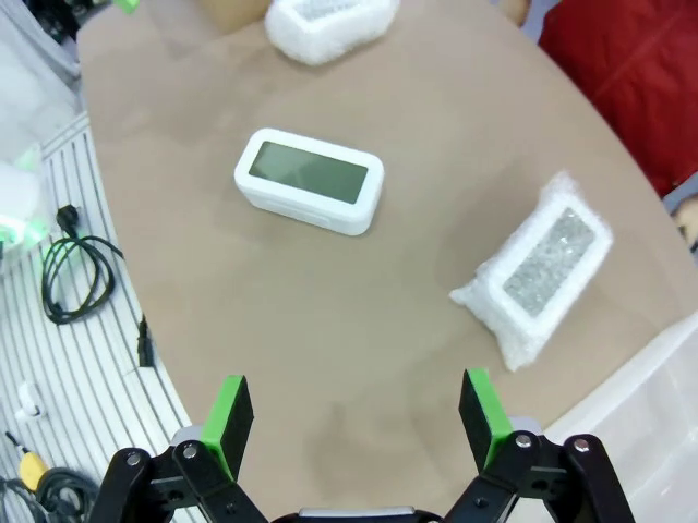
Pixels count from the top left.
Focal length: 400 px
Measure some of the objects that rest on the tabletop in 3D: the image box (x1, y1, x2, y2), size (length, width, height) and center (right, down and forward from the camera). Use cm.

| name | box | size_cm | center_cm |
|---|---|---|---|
| bubble-wrapped white device | [450, 172, 613, 372] | [17.4, 8.8, 5.6] | [17.7, 0.7, 34.5] |
| white digital clock | [234, 129, 384, 235] | [13.9, 7.6, 4.6] | [-3.7, -7.5, 38.2] |

